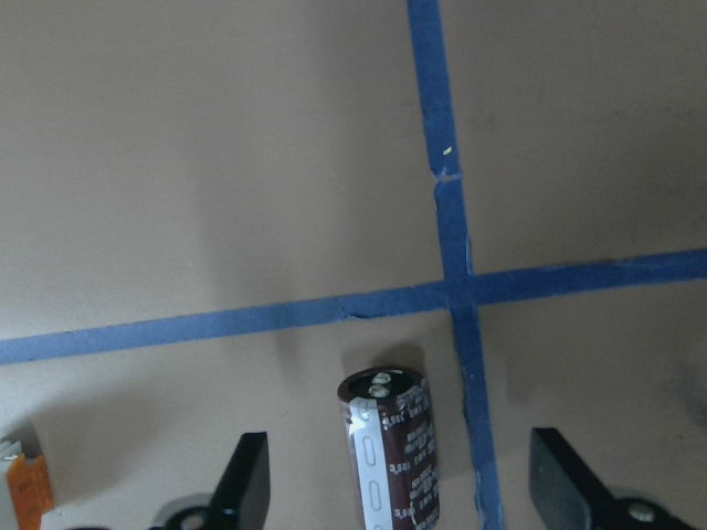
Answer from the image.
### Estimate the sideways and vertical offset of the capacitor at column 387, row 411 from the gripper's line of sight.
left: 0.003 m / up: 0.013 m

